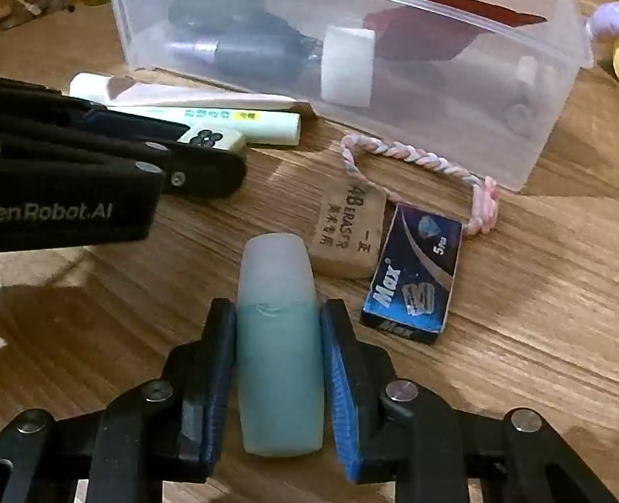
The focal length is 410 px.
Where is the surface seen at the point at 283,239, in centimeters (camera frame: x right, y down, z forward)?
(-0.9, -0.4, 13.9)

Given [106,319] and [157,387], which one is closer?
[157,387]

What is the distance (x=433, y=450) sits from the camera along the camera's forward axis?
65 millimetres

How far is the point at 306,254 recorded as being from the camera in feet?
0.451

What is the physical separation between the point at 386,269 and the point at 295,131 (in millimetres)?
79

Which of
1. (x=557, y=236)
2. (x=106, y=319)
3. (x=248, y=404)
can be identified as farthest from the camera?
(x=557, y=236)

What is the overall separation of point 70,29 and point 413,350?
39.9 centimetres

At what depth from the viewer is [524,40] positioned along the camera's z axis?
0.396 feet

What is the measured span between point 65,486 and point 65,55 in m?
0.326

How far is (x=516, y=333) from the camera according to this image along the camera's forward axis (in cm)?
13.2

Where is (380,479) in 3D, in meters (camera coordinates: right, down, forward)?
(0.014, 0.045, 0.071)

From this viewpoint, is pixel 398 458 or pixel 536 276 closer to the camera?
pixel 398 458

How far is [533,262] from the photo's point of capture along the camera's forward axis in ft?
0.495

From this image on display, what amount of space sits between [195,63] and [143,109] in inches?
1.99

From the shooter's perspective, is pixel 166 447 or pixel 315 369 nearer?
pixel 166 447

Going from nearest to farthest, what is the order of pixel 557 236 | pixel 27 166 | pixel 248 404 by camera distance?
pixel 27 166
pixel 248 404
pixel 557 236

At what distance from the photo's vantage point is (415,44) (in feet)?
0.481

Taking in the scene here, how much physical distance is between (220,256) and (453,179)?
109mm

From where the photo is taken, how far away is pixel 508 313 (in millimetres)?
137

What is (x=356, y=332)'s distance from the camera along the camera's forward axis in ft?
0.434

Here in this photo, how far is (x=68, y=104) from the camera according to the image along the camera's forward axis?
0.435 feet

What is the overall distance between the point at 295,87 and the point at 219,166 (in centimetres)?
7.5

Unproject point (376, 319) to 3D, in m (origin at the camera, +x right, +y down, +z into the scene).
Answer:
(0.021, 0.022, 0.130)
